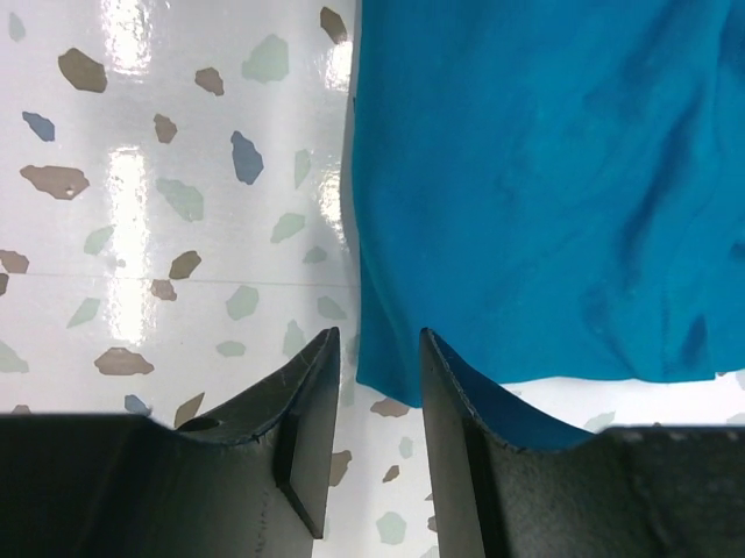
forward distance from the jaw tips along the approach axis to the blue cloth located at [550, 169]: 82 mm
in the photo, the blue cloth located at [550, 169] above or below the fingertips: Above
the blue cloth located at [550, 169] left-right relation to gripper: Right
